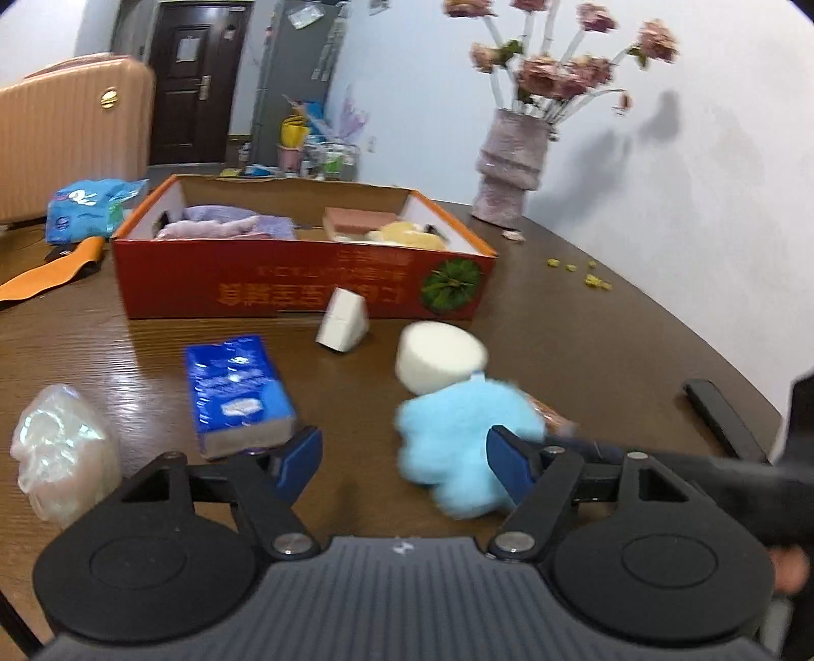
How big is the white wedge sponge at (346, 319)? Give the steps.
True size ≈ 4.5 cm
Edges: (334, 350), (357, 294)
Size in the image = sqrt((357 - 334)^2 + (350 - 294)^2) = 61 px
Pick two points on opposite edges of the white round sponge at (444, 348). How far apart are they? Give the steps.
True size ≈ 6.6 cm
Edges: (394, 368), (476, 337)
Size in the image = sqrt((476 - 394)^2 + (368 - 337)^2) = 88 px
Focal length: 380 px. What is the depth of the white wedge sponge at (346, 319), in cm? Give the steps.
Distance from the camera = focal length * true size / size in the image = 380 * 4.5 / 61 = 28.0 cm
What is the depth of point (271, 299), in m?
0.288
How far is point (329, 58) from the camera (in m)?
2.342
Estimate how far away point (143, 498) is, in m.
0.072
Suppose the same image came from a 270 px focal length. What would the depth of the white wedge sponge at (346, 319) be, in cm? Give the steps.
Distance from the camera = focal length * true size / size in the image = 270 * 4.5 / 61 = 19.9 cm
